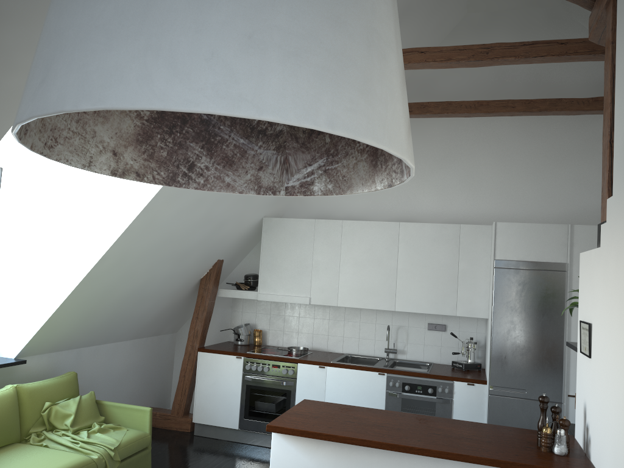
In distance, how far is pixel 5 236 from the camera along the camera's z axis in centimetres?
438

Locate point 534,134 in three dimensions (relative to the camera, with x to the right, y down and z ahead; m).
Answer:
(2.34, -1.04, 5.68)

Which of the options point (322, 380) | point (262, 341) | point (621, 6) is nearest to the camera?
point (621, 6)

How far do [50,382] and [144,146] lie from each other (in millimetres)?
3693

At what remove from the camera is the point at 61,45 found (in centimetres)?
74

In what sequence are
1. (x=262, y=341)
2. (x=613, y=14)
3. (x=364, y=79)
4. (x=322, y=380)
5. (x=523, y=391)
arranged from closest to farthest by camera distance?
(x=364, y=79), (x=613, y=14), (x=523, y=391), (x=322, y=380), (x=262, y=341)

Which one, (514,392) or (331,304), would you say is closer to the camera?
(514,392)

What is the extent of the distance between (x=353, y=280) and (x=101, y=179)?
8.72ft

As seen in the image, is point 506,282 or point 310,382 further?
point 310,382

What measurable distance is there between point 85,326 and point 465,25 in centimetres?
500

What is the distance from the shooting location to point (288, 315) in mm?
6251

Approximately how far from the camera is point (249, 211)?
5.57 m

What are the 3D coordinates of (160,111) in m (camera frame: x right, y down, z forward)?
(-0.35, -0.29, 1.26)

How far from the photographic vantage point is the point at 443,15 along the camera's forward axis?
5551 millimetres

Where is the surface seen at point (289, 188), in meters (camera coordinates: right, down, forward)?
(-0.05, -0.11, 1.33)

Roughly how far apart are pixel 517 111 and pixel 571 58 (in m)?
1.32

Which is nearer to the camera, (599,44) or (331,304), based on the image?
(599,44)

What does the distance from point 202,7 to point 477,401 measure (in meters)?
4.86

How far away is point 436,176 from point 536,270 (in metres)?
1.59

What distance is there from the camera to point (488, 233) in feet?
17.3

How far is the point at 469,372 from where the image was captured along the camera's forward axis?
5276 mm

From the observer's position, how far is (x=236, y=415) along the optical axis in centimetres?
553

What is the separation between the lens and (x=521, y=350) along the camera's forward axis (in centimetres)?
480
